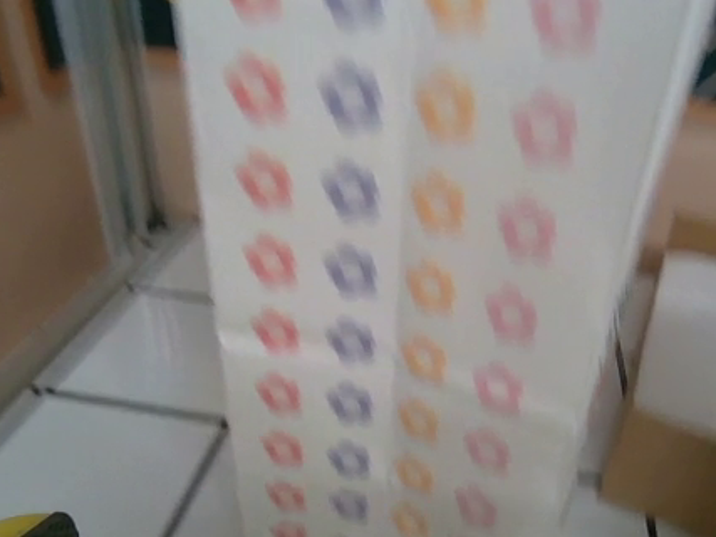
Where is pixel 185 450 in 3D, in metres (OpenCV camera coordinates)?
(-0.080, 0.085, 0.310)

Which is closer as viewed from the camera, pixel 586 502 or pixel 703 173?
pixel 586 502

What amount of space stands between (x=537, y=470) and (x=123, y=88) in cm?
42.9

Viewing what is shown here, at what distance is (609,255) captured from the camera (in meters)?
0.146

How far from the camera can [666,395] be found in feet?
0.993

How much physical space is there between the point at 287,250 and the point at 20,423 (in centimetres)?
21.8

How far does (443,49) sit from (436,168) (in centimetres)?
2.6

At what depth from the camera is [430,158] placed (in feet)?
0.501

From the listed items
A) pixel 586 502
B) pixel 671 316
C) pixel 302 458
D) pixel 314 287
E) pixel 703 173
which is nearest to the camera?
pixel 314 287

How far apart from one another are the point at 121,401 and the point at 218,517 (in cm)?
9.4

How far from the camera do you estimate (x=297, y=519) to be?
238 mm

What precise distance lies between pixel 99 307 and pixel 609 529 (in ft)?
1.030

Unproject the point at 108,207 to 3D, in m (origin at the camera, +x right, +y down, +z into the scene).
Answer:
(-0.192, -0.047, 0.525)

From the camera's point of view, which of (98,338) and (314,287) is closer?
(314,287)

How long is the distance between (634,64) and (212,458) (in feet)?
0.823

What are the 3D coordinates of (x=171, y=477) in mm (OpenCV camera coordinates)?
(-83, 93, 295)

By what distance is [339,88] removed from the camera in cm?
15.3

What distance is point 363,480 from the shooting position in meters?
0.217

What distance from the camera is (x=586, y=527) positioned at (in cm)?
27.2

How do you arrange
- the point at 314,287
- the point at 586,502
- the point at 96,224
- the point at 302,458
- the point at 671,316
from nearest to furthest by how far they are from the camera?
the point at 314,287 < the point at 302,458 < the point at 586,502 < the point at 671,316 < the point at 96,224

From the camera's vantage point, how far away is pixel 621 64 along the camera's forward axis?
0.126 meters

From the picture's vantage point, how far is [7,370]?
36.0 cm

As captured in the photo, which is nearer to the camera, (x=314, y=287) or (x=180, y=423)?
(x=314, y=287)
